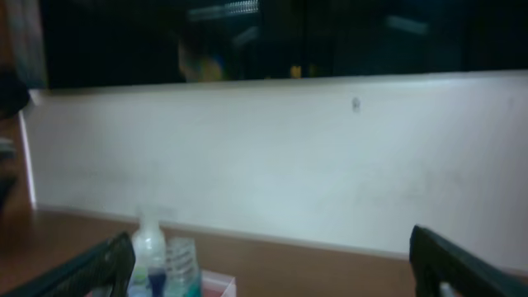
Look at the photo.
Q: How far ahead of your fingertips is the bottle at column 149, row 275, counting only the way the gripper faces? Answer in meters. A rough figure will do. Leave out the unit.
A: 0.17
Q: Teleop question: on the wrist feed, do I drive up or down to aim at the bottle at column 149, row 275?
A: down
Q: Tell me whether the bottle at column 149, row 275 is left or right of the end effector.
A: left
